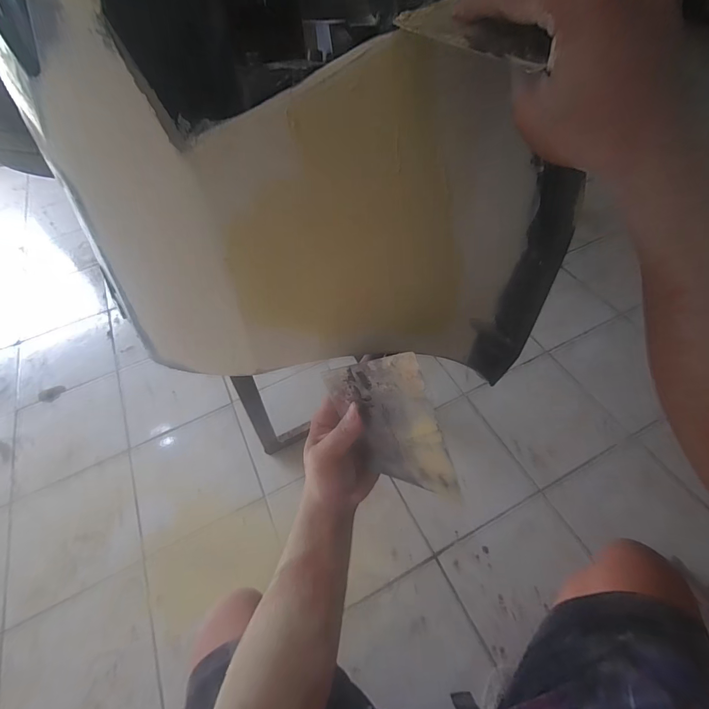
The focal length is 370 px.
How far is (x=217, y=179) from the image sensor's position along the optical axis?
223 millimetres

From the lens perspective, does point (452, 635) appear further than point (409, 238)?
Yes

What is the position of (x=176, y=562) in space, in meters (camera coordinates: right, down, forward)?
(-0.404, 0.472, 0.843)

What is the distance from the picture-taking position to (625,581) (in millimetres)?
494

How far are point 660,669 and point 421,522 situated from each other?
0.486 metres

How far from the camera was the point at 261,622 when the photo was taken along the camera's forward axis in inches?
13.21

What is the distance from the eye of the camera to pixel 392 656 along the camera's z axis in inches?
28.65

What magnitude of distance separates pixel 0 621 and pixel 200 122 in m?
1.131

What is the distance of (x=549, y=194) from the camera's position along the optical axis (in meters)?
0.377

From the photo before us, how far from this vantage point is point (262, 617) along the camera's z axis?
1.106 feet

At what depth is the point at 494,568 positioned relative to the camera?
0.810 m

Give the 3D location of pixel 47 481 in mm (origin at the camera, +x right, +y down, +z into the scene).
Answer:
(-826, 342, 999)

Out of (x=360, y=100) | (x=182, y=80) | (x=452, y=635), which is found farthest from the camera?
(x=452, y=635)

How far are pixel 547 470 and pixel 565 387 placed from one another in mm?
254

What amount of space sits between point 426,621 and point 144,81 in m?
0.926

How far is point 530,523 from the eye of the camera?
854mm

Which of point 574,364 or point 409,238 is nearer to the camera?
point 409,238

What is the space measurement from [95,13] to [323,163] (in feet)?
0.426

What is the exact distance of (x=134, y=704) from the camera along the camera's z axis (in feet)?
2.330

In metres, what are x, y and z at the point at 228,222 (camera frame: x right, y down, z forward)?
(-0.080, -0.084, 0.237)

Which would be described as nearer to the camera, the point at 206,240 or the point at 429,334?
the point at 206,240

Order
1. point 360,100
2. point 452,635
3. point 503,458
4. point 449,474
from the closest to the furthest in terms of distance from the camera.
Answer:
point 360,100 < point 449,474 < point 452,635 < point 503,458

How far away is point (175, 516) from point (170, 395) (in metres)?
0.353
